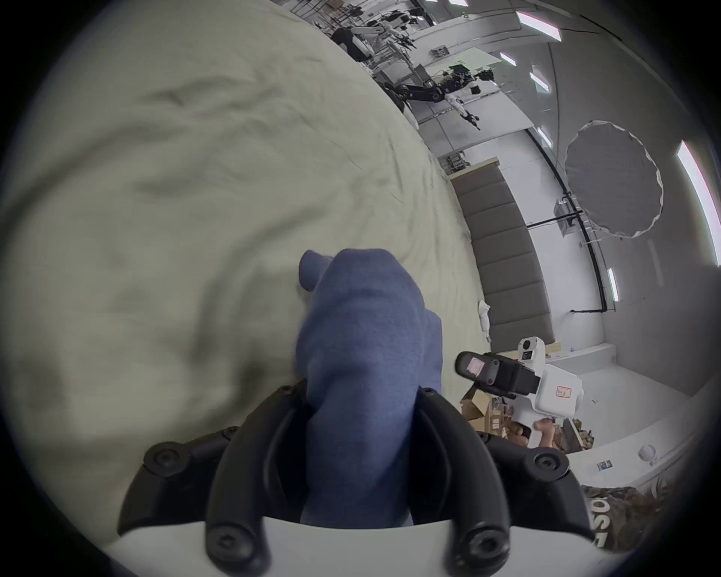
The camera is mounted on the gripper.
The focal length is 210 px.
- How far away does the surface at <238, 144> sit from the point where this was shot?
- approx. 11.3 centimetres
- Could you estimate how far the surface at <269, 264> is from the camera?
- approx. 12.1 centimetres
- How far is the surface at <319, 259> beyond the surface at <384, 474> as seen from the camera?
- approx. 7.9 centimetres
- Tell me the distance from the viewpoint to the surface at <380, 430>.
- approx. 6.9 centimetres
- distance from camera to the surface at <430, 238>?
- approx. 41.1 centimetres
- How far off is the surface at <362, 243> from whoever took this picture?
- approx. 20.7 centimetres
